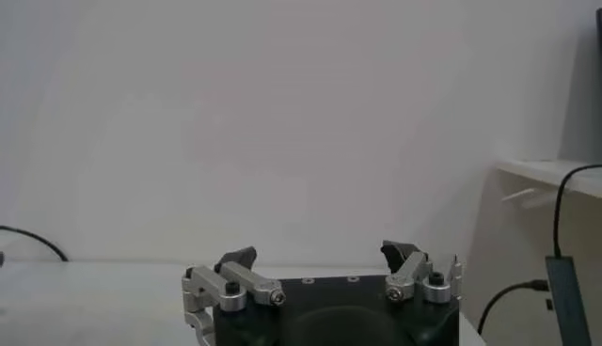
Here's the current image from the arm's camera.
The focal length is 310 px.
> I'd like to know the distance between pixel (484, 175) and pixel (288, 254). In cm, please.
~39.2 centimeters
> how far away is pixel (452, 44) from the camera in this shot
In cm, please.
~52.6 centimeters
> how far pixel (516, 262) from pixel (430, 180)
In cm, please.
~24.3 centimeters
> In this picture, how far from the camera is pixel (430, 180) (cm)?
~57.0 centimeters
> Tell me how far into the scene pixel (484, 175) sits, measured from the camera. In cm, please.
~56.9 centimeters
> Please determine how far apart pixel (48, 97) and pixel (94, 285) are. In cm, please.
~33.4 centimeters
> What depth would a depth sensor at the camera report for pixel (48, 97) (cm)?
~53.9 centimeters
> Checking: how far is pixel (288, 254) from my camera right now (cm)?
~59.4 centimeters
